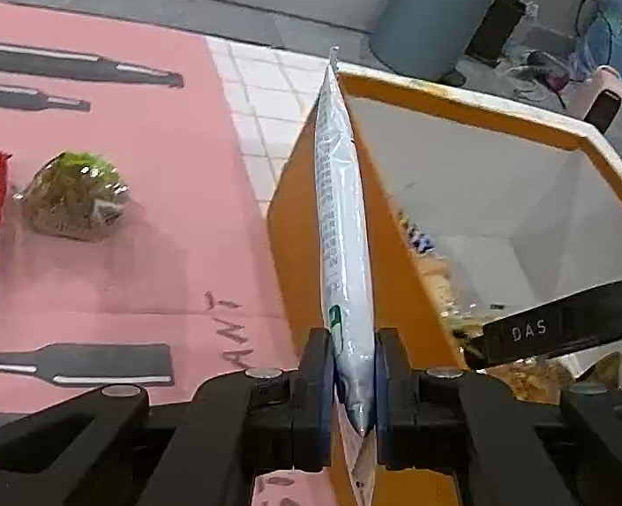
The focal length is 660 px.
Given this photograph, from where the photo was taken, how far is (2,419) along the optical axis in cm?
26.2

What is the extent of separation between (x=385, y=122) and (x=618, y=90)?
60.34 inches

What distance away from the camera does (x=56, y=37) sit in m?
0.473

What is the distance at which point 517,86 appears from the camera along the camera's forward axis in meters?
1.925

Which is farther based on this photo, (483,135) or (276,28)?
(276,28)

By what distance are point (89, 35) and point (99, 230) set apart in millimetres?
227

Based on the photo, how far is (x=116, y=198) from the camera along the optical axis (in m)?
0.329

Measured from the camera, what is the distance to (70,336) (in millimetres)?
305

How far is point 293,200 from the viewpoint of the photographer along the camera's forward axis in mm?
381

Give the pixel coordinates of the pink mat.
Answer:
(130, 182)

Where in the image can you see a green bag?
[74, 197]

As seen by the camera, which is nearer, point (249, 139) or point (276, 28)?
point (249, 139)

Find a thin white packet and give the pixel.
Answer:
(343, 235)

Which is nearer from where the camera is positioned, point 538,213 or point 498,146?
point 498,146

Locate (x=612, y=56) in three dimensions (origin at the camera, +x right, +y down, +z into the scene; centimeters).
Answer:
(109.4, -70.3, 214.0)

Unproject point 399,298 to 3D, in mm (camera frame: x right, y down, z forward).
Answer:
(36, 18, 266)

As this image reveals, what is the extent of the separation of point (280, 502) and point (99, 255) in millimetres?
161

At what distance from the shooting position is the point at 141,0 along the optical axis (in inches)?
56.33

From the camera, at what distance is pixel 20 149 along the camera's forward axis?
37.7 centimetres

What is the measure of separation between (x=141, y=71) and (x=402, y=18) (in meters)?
1.248
